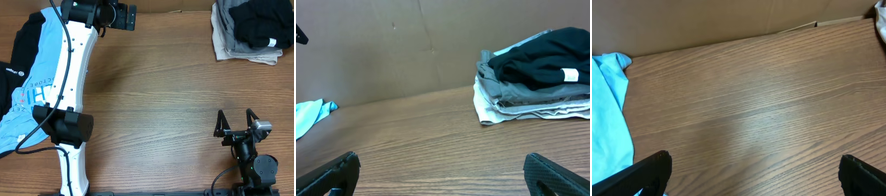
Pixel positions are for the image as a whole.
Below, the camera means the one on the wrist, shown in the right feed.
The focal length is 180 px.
Give me the side offset to the tee near 601,120, measured from the fingertips. Answer in inches.
11.1 left

The tee near 601,120 — how far ahead of the fingertips along the approach axis? Answer in inches.
7.7

